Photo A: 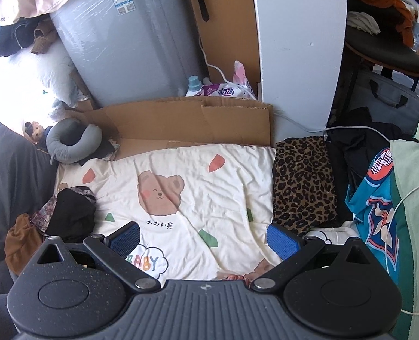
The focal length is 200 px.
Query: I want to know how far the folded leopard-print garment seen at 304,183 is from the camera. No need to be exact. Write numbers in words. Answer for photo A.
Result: fifty-seven centimetres
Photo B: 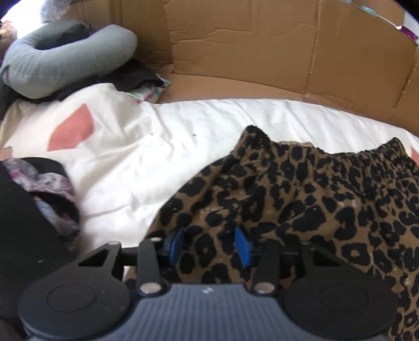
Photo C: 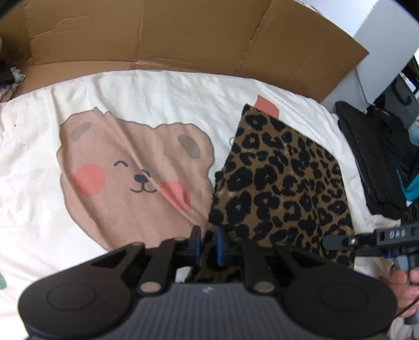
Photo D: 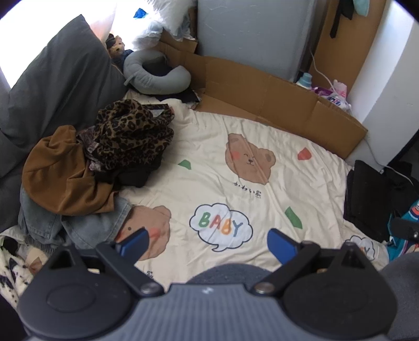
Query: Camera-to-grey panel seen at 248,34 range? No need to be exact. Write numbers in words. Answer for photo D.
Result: fifty-six centimetres
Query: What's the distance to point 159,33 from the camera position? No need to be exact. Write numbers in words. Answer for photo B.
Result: twenty-nine centimetres
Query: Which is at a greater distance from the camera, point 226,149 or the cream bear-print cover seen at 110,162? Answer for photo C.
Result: point 226,149
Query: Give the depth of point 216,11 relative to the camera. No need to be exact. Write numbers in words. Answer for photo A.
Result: sixty-three centimetres
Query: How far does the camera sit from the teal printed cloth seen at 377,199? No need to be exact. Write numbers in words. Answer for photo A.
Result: thirty-eight centimetres
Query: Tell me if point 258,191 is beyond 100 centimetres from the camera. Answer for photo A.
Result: no
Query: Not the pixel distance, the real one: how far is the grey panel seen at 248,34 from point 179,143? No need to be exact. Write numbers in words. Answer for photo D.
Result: forty-nine centimetres
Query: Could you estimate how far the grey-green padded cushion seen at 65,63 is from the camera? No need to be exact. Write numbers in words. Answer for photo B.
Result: eighteen centimetres
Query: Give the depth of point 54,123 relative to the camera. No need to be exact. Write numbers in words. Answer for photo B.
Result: eighteen centimetres
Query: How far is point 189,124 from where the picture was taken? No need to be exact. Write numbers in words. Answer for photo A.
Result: seventy-eight centimetres
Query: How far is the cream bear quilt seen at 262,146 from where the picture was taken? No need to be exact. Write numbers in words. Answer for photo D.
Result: sixty-eight centimetres
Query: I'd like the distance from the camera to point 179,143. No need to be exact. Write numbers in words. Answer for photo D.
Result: sixty-six centimetres
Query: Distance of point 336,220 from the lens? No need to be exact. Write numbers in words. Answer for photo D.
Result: fifty-two centimetres
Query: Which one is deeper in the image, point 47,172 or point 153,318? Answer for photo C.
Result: point 47,172
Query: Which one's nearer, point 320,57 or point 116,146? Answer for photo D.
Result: point 116,146
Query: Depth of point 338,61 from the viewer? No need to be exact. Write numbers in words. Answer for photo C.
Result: twenty-six centimetres
